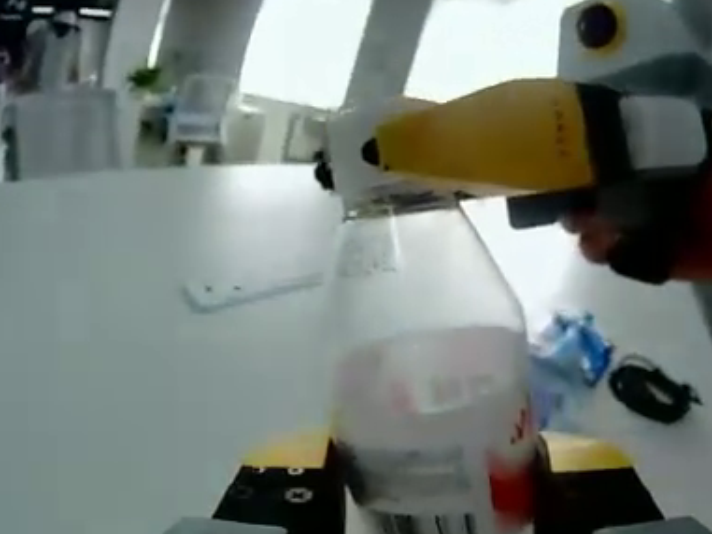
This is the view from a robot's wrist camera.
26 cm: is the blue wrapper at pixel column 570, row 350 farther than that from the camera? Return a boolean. true
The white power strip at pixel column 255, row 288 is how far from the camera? 44.0 cm
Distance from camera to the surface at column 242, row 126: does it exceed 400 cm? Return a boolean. false
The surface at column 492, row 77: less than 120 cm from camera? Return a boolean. false
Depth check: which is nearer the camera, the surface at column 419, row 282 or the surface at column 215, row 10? the surface at column 419, row 282
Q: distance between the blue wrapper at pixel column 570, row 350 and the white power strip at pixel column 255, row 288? 35.8 cm
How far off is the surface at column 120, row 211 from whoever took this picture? 55.9 cm
